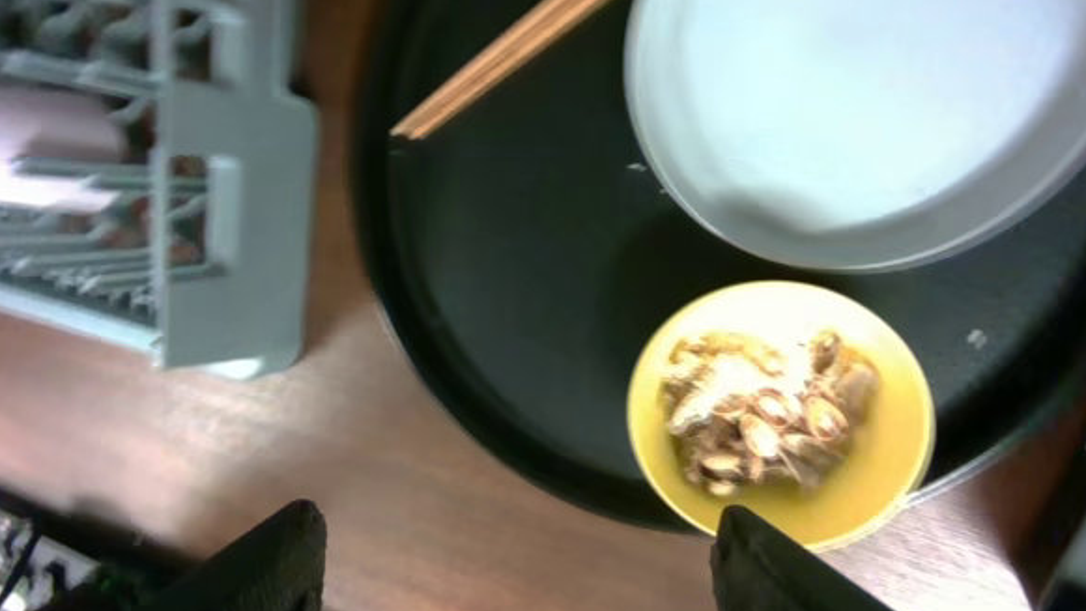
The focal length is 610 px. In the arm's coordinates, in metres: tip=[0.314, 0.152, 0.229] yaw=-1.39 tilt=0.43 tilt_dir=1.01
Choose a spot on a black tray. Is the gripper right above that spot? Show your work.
Black tray: pixel (539, 256)
Spot straight below the gripper: (662, 317)
Error right in the image ≈ -0.068 m
Error up in the image ≈ 0.031 m
Image right, in the arm's axes = (cos(yaw), sin(yaw)) = (cos(-1.39), sin(-1.39)) = (0.180, -0.984)
Image up, in the arm's axes = (-sin(yaw), cos(yaw)) = (0.984, 0.180)
Move = error right × image right + error up × image up = -0.068 × (0.180, -0.984) + 0.031 × (0.984, 0.180) = (0.018, 0.072) m
Target = tip + move = (0.314, 0.152) + (0.018, 0.072) = (0.332, 0.224) m
Distance to move = √(0.018² + 0.072²) = 0.074 m
Lined up (within 0.02 m)? 0.074 ≥ 0.02, so no
